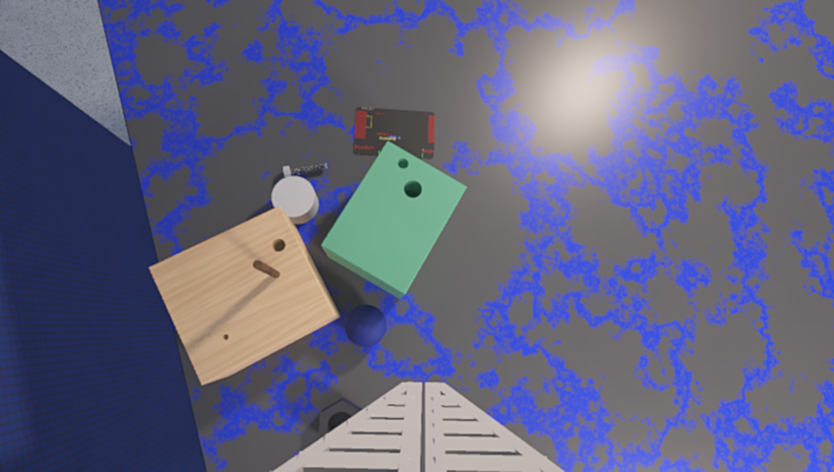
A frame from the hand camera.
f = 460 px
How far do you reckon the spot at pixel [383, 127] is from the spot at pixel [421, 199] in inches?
5.0
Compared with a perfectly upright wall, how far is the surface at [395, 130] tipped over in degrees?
90
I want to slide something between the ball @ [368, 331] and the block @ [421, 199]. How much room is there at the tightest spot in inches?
0.8
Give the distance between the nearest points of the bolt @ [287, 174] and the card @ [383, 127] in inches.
1.3
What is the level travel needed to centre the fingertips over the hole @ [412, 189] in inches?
5.4
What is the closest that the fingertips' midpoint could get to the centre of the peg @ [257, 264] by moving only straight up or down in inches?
4.3
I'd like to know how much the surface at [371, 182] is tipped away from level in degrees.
0
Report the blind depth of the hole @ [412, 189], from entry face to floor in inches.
1.2
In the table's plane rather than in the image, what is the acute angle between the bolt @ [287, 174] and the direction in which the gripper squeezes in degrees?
14
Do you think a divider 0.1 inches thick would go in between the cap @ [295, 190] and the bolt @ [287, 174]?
Yes.
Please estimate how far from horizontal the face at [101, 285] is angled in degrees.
90
